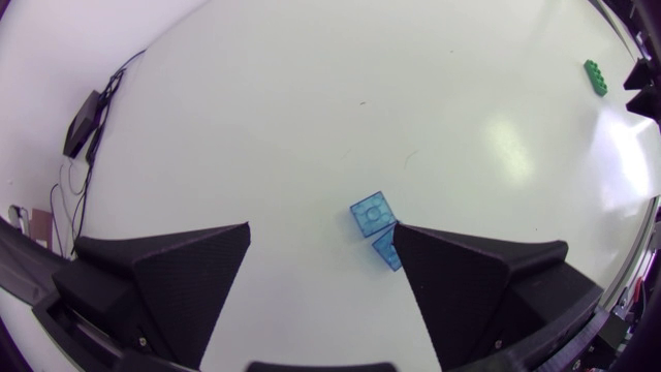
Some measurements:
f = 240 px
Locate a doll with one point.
Not in frame

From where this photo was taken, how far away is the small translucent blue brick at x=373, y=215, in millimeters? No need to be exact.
193 mm

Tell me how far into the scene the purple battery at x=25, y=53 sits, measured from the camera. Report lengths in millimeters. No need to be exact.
Can't see any purple battery

